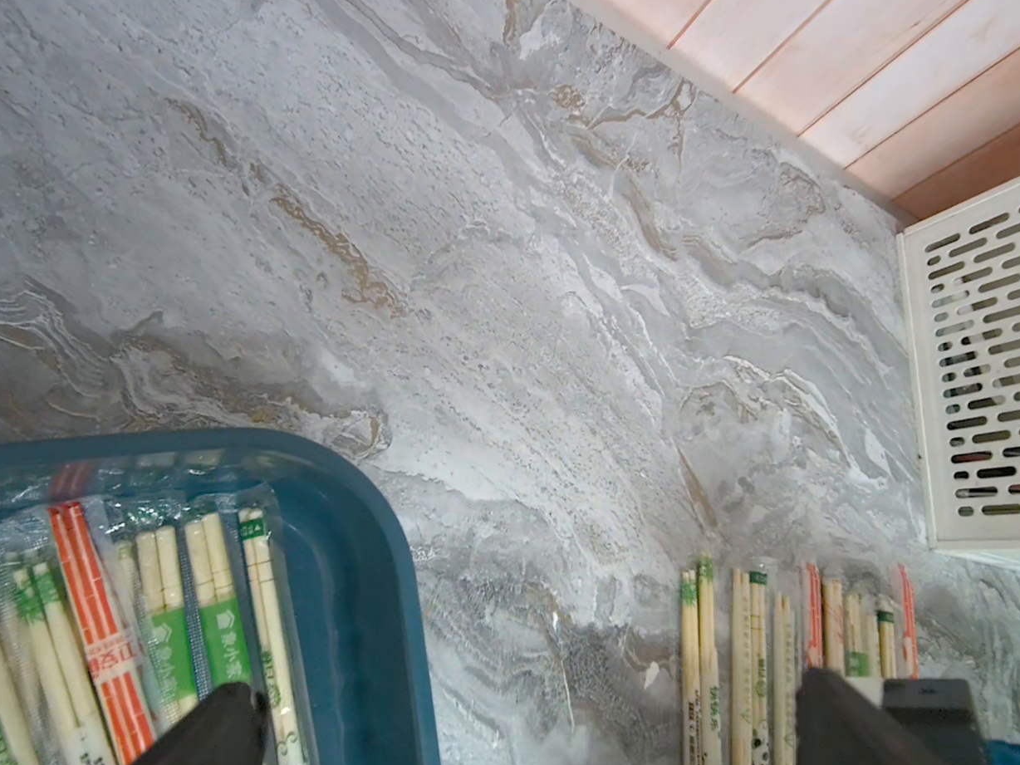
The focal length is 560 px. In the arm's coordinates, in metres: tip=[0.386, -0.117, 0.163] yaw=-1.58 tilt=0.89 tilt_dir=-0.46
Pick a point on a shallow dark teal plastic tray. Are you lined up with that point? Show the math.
Shallow dark teal plastic tray: pixel (365, 613)
Where the gripper would land, going straight down: (356, 628)
Error right in the picture ≈ 0.002 m
Error up in the picture ≈ 0.005 m
Picture right, in the arm's axes = (cos(yaw), sin(yaw)) = (cos(-1.58), sin(-1.58)) = (-0.009, -1.000)
Picture up, in the arm's axes = (-sin(yaw), cos(yaw)) = (1.000, -0.009)
Move = error right * picture right + error up * picture up = 0.002 * (-0.009, -1.000) + 0.005 * (1.000, -0.009) = (0.005, -0.002) m
Target = tip + move = (0.386, -0.117) + (0.005, -0.002) = (0.391, -0.119) m
Distance to move = sqrt(0.005^2 + (-0.002)^2) = 0.005 m
Lined up (within 0.02 m)? 0.005 < 0.02, so yes
